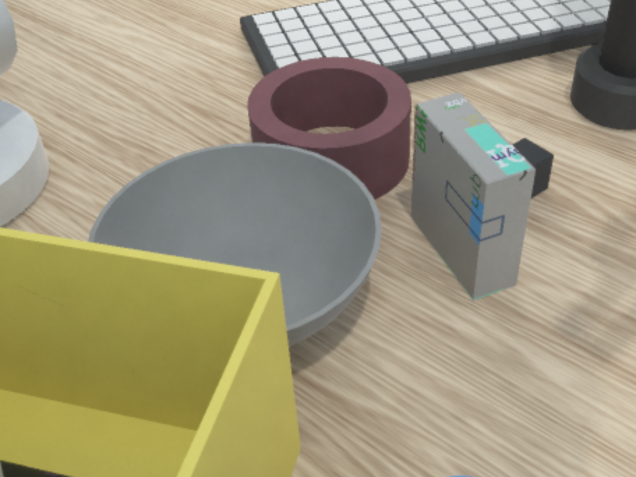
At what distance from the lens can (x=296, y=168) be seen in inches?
19.11

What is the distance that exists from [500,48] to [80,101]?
1.069 ft

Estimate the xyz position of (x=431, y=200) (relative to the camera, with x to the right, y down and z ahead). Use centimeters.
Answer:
(6.6, -2.2, 46.7)

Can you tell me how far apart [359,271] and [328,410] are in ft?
0.25

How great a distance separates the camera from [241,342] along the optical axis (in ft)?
0.93

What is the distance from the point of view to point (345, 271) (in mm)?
450

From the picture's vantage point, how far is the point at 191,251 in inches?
19.07

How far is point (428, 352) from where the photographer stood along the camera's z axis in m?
0.43

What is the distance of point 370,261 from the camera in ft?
1.34

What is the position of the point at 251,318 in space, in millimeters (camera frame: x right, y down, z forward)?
(-24, 29, 292)

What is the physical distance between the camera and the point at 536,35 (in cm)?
63.7

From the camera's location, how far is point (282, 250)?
1.592ft

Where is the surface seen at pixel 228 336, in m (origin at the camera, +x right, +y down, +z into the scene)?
(-0.037, 0.041, 0.338)

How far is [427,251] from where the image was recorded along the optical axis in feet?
1.59
